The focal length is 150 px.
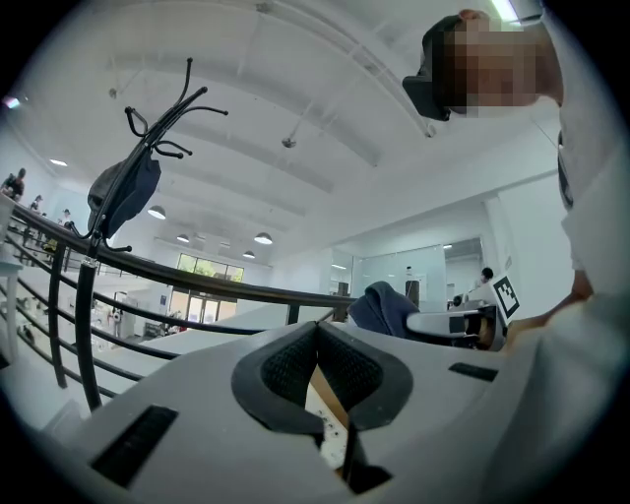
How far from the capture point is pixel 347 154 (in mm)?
3476

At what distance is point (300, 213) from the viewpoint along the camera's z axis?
588.0cm

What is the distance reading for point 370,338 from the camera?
0.258ft

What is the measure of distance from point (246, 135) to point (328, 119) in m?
2.089

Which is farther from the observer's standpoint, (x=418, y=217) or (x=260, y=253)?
(x=260, y=253)

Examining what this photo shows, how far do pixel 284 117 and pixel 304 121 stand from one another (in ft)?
1.469

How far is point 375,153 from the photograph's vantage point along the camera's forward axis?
3323mm

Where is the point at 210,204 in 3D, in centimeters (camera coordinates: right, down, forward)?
(-421.3, -190.9, 499.4)

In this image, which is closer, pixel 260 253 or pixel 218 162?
pixel 218 162

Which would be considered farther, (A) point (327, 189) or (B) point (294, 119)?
(A) point (327, 189)

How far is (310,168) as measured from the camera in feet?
13.713

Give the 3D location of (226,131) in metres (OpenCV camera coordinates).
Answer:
(-2.297, -3.100, 2.826)

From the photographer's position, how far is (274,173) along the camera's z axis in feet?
13.870

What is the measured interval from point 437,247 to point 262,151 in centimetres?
611.7

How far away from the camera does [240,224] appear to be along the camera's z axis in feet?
20.436

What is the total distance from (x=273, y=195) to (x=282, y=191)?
16.72 inches

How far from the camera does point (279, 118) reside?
2.602m
